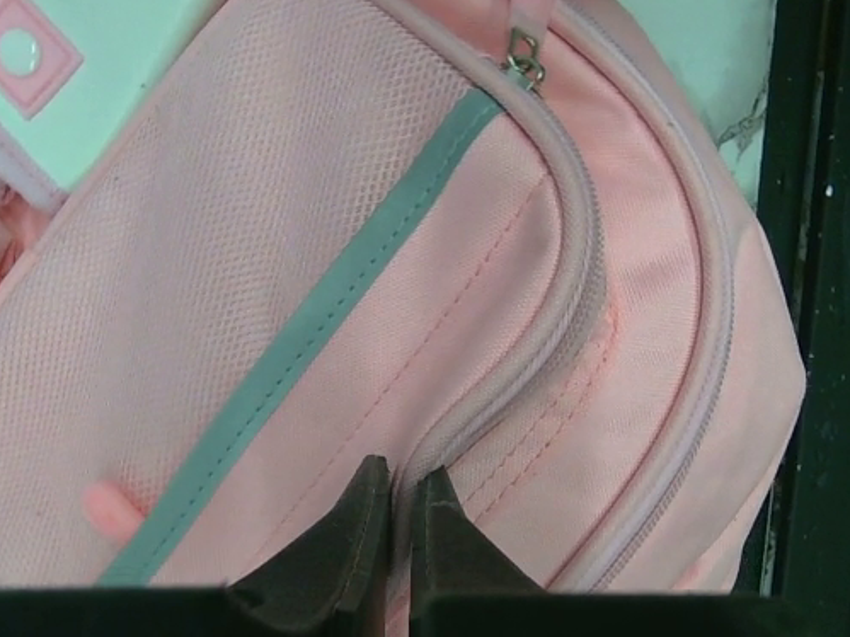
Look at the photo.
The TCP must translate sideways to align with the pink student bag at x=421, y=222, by 0.003 m right.
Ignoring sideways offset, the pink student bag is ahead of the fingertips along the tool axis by 0.051 m.
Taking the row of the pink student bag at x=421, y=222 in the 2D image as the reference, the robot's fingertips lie below it.
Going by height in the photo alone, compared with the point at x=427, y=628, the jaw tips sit higher.
